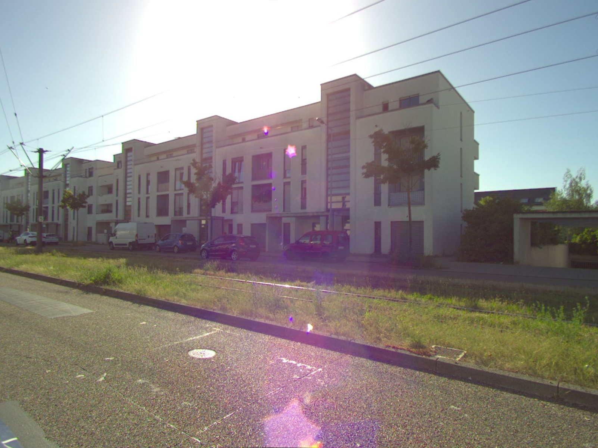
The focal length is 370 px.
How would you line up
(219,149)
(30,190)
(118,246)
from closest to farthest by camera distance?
(118,246)
(219,149)
(30,190)

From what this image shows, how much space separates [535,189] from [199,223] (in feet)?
191

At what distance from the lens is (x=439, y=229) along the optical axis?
84.2ft

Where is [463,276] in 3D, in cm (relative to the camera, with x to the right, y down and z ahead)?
(605, 189, 1418)

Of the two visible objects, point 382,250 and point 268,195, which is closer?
point 382,250

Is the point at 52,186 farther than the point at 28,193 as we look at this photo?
No

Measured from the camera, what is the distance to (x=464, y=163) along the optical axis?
3158cm

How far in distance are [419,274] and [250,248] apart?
28.3 ft

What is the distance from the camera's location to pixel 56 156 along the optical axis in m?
26.7

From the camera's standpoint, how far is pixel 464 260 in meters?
21.4

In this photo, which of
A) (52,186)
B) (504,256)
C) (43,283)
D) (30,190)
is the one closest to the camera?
(43,283)

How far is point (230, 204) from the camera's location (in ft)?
117

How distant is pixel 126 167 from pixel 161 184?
9103 mm

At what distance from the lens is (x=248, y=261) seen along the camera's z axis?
63.5ft

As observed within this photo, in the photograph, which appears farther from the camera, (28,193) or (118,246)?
(28,193)

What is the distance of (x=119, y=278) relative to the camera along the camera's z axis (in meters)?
8.98

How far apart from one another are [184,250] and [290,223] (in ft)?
29.2

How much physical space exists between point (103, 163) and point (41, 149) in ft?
111

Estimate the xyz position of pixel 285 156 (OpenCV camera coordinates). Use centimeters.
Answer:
(-117, -564, 3205)

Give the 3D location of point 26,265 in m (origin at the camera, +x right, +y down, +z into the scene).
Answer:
(-9.56, 1.43, 12.51)

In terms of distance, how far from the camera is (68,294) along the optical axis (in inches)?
322

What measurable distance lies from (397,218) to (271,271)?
13.8 metres

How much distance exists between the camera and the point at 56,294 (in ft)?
26.5
